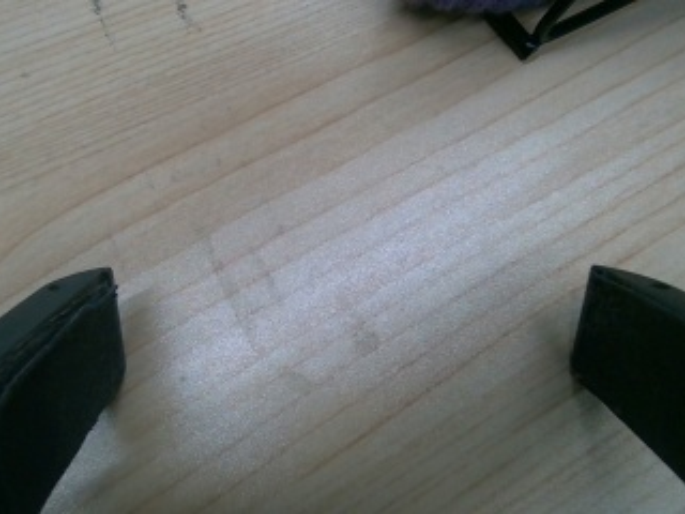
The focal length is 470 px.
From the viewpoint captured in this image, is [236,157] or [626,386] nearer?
[626,386]

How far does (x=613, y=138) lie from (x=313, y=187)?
0.248ft

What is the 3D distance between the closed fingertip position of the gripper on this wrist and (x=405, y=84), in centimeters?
5.6

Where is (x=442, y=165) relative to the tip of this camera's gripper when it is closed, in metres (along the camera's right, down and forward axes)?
(0.025, -0.030, 0.002)

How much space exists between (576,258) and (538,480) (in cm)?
4.9

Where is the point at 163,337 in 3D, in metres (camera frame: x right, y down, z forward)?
(-0.039, 0.017, 0.098)

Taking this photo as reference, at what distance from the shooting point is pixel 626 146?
121 mm

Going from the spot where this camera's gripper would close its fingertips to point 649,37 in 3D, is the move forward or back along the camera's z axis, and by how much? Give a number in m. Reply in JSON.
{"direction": "forward", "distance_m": 0.019}

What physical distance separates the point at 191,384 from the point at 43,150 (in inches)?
2.76

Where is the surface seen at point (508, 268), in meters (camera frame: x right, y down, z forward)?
(0.037, 0.003, 0.109)

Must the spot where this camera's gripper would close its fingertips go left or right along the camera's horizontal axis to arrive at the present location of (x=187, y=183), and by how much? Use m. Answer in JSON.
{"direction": "left", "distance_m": 0.036}

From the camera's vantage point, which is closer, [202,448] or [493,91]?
[202,448]

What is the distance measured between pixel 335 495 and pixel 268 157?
7.7 cm

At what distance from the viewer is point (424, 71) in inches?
4.89

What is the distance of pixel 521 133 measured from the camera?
12.0 cm

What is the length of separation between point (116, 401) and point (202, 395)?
0.059ft

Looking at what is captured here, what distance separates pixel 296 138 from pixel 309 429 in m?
0.068

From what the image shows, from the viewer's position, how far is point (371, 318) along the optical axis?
0.103 meters

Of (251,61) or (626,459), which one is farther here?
(251,61)

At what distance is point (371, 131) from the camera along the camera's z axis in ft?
0.385

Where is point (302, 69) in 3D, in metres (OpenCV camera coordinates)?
(-0.011, -0.049, 0.122)

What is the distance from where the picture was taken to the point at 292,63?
122 millimetres

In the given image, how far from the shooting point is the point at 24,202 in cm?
10.5

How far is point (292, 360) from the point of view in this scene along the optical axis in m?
0.098

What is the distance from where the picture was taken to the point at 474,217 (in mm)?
112
